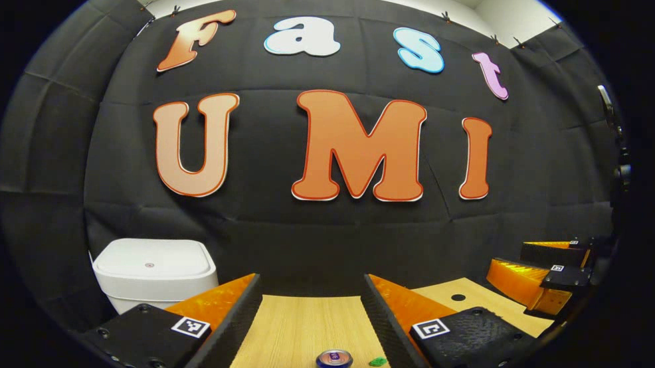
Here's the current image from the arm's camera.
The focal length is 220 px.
Input: From the camera, how far is the surface at column 351, row 58?
Output: 22.2 in.
Input: What is the depth value of the surface at column 422, row 153?
Output: 24.0 in.
Input: Is the surface at column 478, row 146 more remote from the camera than the surface at column 204, row 212?
Output: Yes.
